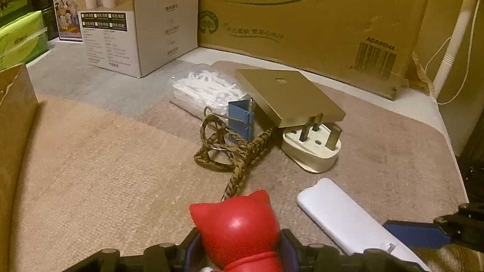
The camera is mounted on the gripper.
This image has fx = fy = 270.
(1) Is the long white remote farther from or closer to the camera than the shallow cardboard box @ [340, 13]? State which.
Solution: Closer
(2) To put the white plug at the long white remote, which way in the frame must it move? Answer with up or down.
Solution: Down
(3) camera frame: the location of the shallow cardboard box @ [340, 13] relative to the white plug @ [311, 154], as left/right, up/down, forward/back distances? Roughly is fine.
Solution: Right: 3 in, up: 7 in, forward: 3 in
(4) Is the white plug narrow enough to be grasped by fingers that can open only to 1 in? Write 1 for yes and 0 for no.
Solution: 0
